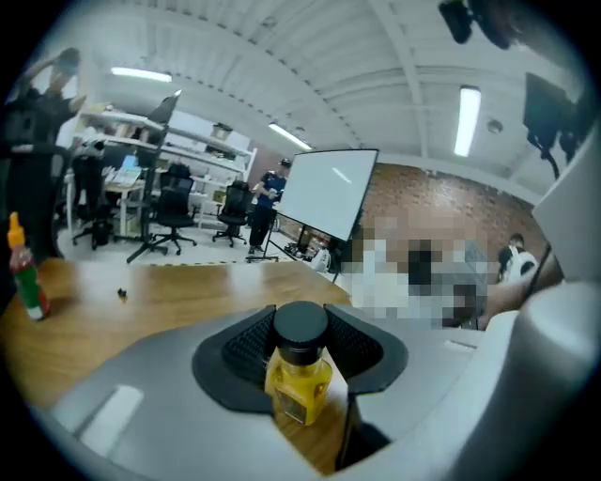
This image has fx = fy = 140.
Point (292, 240) or point (254, 108): which one is farther away from the camera?
a: point (292, 240)
b: point (254, 108)
-> a
Checking: how far is point (238, 232) from my camera right now?
a: 15 feet
b: 9 feet
-> b
Point (331, 242) is how far from the camera?
a: 9 feet
b: 2 feet
c: 4 feet
-> a
How much distance lies between point (288, 247) and point (238, 232), point to point?
a: 7 feet
b: 2 feet
c: 4 feet
-> c
is point (404, 166) closer than 5 feet to the camera
a: Yes
b: No
-> b
How far is it from point (292, 240) over to point (331, 242)?
a: 6 feet
b: 3 feet
-> a
Point (288, 247) and point (321, 255): which of them is farther from the lens?
a: point (321, 255)
b: point (288, 247)
-> b
Q: distance between point (254, 108) and point (321, 255)?
a: 53 feet
b: 12 feet
c: 25 feet
d: 6 feet
-> b
